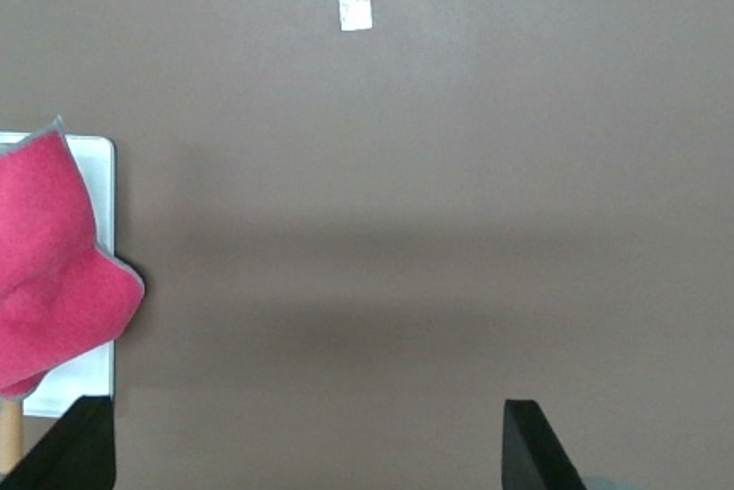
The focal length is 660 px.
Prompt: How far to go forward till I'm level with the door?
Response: No door visible

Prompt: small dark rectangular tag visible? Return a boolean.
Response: False

